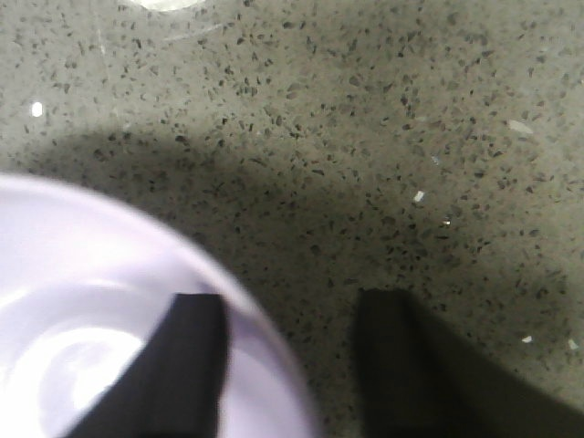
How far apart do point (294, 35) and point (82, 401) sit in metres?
0.134

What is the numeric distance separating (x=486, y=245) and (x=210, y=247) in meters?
0.088

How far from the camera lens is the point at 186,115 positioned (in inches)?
5.64

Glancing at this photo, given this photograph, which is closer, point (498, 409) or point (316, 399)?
point (498, 409)

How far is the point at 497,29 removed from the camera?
14.2 centimetres

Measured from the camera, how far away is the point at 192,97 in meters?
0.143

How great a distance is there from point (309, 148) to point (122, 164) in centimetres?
5.9

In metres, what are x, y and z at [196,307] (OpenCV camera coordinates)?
(-0.020, 0.022, 0.096)

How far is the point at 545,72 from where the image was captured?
142 mm

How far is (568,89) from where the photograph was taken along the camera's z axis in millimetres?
142

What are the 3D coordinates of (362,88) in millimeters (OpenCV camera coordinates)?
(23, -36, 142)

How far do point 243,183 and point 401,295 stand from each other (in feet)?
0.207

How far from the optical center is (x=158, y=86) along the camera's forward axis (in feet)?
0.469

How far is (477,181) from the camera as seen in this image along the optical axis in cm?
14.3

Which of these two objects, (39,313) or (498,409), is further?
(39,313)

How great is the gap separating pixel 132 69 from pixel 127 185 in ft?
0.120

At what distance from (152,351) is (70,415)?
0.287 feet

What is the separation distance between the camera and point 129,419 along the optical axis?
0.222 ft

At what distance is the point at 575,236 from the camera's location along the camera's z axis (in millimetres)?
144

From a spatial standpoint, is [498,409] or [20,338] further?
[20,338]

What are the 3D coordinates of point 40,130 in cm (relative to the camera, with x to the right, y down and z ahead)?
(-7.9, -2.3, 14.4)
